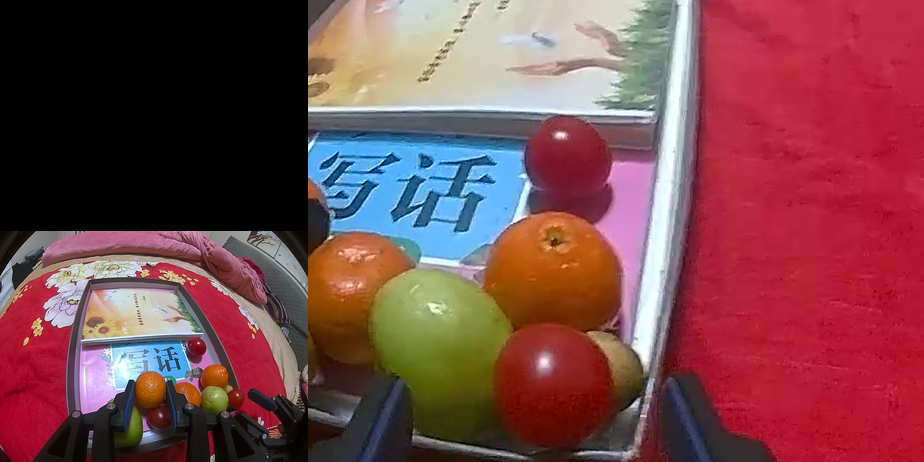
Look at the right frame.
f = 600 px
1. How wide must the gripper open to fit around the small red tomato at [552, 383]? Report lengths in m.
0.03 meters
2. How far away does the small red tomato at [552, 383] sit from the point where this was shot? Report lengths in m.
0.13 meters
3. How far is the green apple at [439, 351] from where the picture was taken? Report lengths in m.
0.14 meters
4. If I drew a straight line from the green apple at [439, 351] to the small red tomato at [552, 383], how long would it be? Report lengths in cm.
3 centimeters
